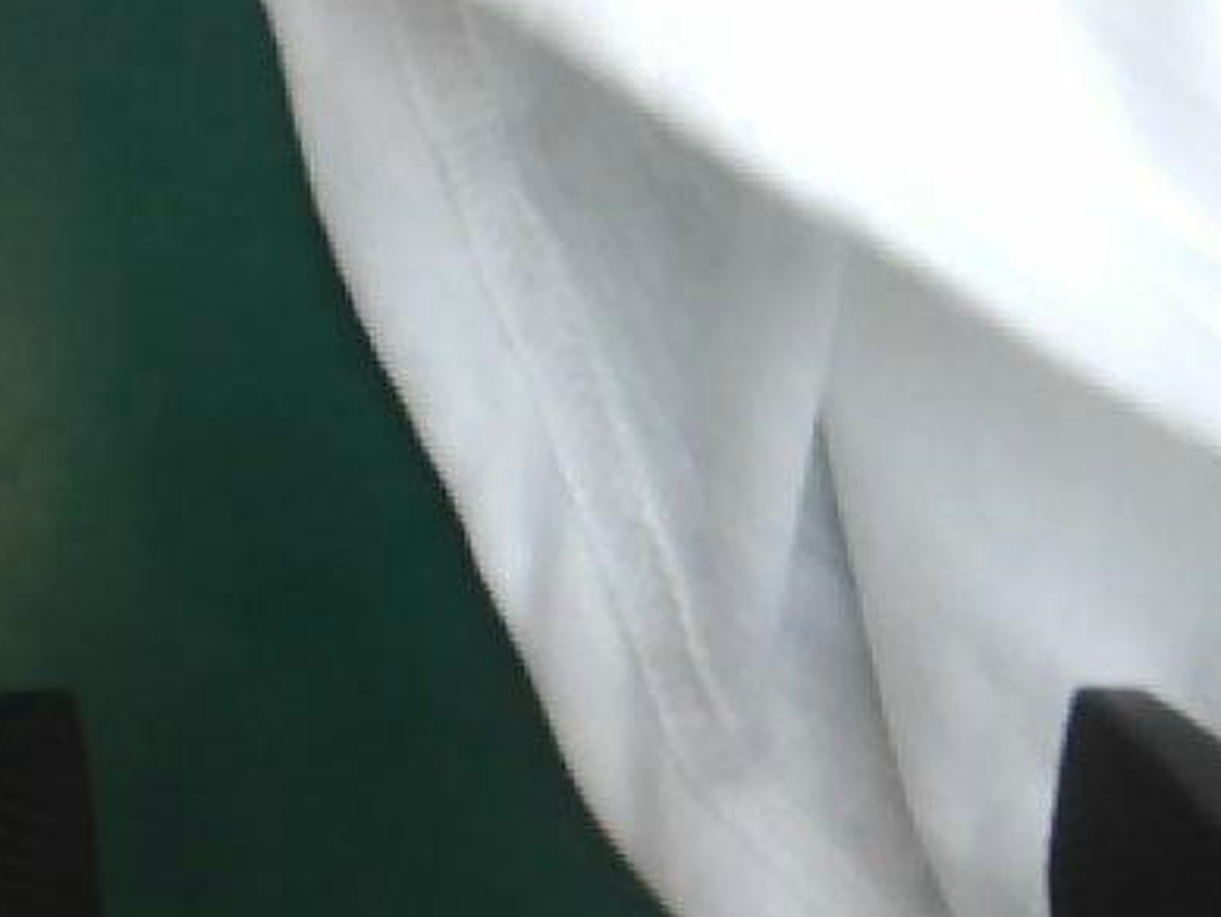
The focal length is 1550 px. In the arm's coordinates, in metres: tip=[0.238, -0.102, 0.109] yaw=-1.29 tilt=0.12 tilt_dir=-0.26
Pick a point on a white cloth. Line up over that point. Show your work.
White cloth: pixel (949, 193)
Going straight down, the gripper lands at: (568, 640)
Offset right in the picture ≈ 0.035 m
Offset up in the picture ≈ 0.042 m
Picture right, in the arm's axes = (cos(yaw), sin(yaw)) = (cos(-1.29), sin(-1.29)) = (0.277, -0.961)
Picture up, in the arm's axes = (-sin(yaw), cos(yaw)) = (0.961, 0.277)
Move = offset right × picture right + offset up × picture up = 0.035 × (0.277, -0.961) + 0.042 × (0.961, 0.277) = (0.050, -0.022) m
Goal = tip + move = (0.238, -0.102) + (0.050, -0.022) = (0.288, -0.124) m
Length of the move = √(0.050² + (-0.022)²) = 0.055 m
Lined up before the move (within 0.02 m)? 0.055 ≥ 0.02, so no
